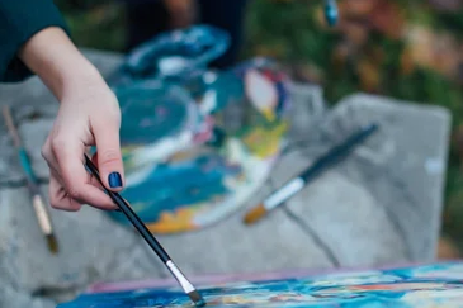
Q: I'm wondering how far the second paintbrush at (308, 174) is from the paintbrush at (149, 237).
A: 290 millimeters
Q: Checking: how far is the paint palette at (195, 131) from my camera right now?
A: 981 millimeters
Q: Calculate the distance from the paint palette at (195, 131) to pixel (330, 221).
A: 171 millimeters
